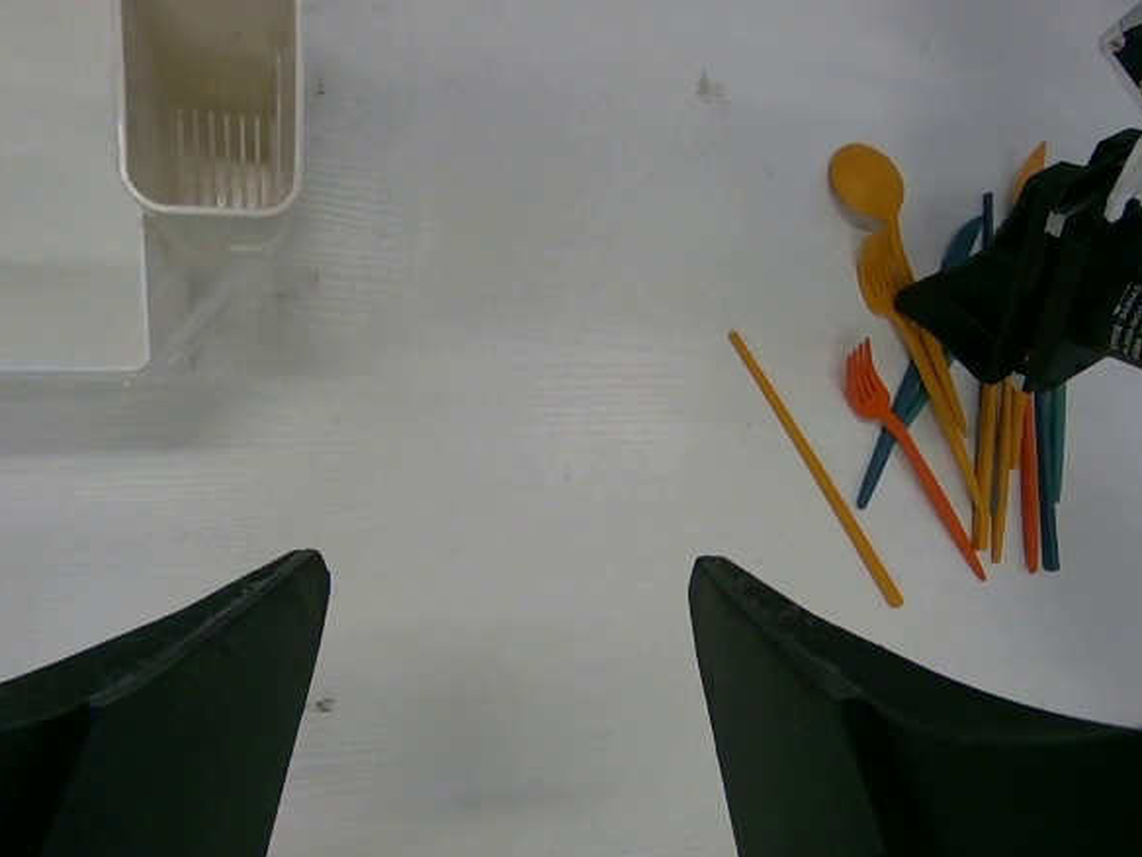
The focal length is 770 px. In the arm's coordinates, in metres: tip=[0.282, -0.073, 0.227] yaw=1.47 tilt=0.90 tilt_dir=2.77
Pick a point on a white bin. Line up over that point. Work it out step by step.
White bin: pixel (212, 108)
Spot straight below the gripper: (377, 505)
Error right in the picture ≈ -0.066 m
Error up in the picture ≈ 0.151 m
Picture right, in the arm's axes = (cos(yaw), sin(yaw)) = (cos(1.47), sin(1.47)) = (0.101, 0.995)
Picture up, in the arm's axes = (-sin(yaw), cos(yaw)) = (-0.995, 0.101)
Move = error right * picture right + error up * picture up = -0.066 * (0.101, 0.995) + 0.151 * (-0.995, 0.101) = (-0.157, -0.050) m
New position = tip + move = (0.282, -0.073) + (-0.157, -0.050) = (0.125, -0.123) m
Distance to move = sqrt((-0.157)^2 + (-0.050)^2) = 0.165 m
Lined up already (within 0.02 m)? 0.165 >= 0.02, so no
